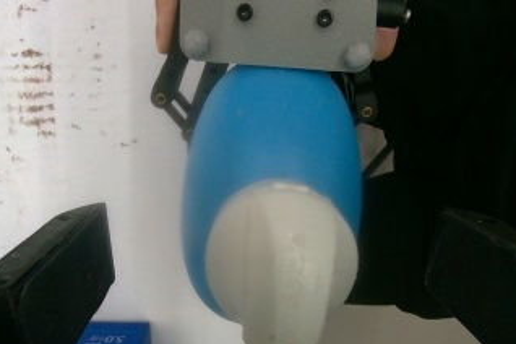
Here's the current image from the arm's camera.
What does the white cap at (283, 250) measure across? Somewhere near 4.0cm.
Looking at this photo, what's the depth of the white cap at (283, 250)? It's roughly 8.4cm from the lens.
